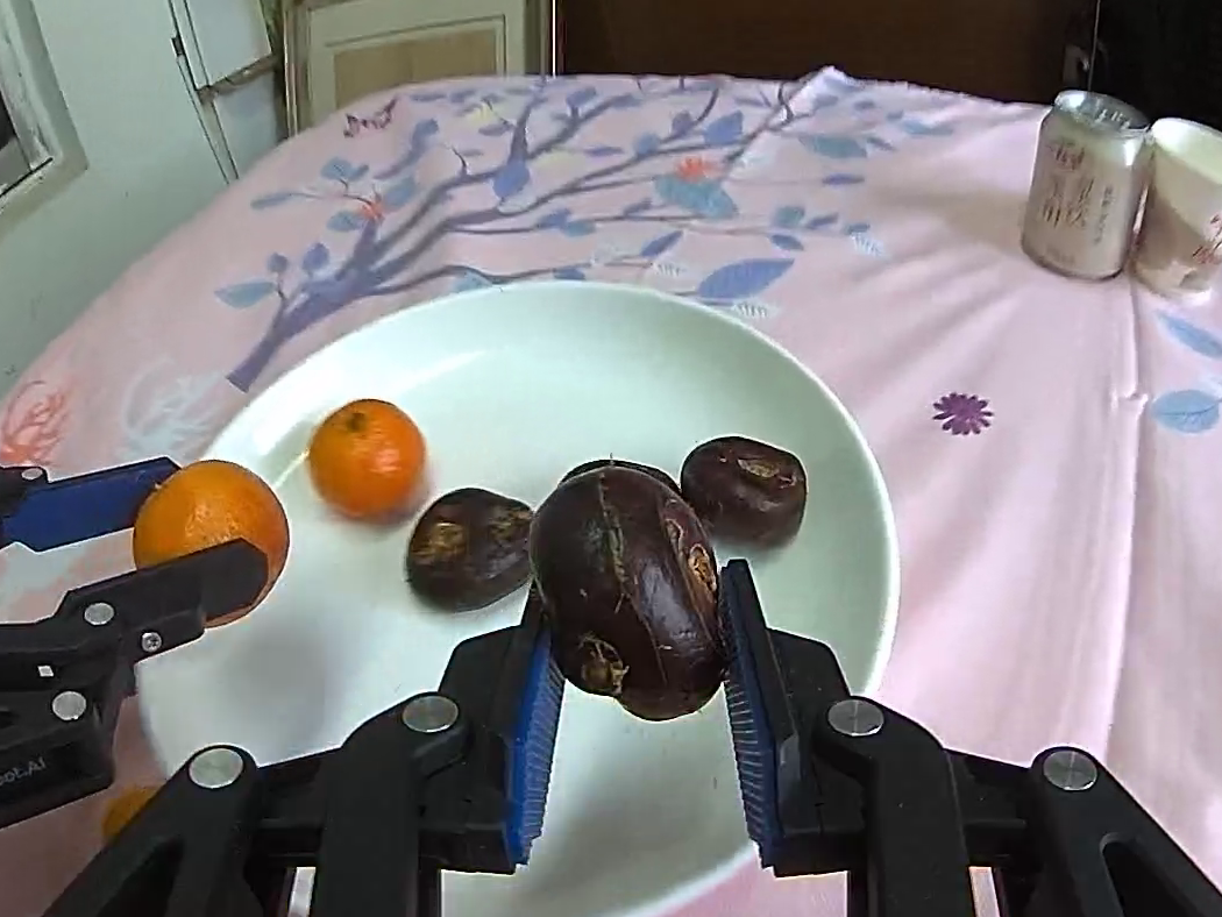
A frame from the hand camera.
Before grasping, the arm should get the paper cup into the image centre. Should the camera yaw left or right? right
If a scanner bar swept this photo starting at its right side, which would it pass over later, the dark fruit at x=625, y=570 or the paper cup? the dark fruit
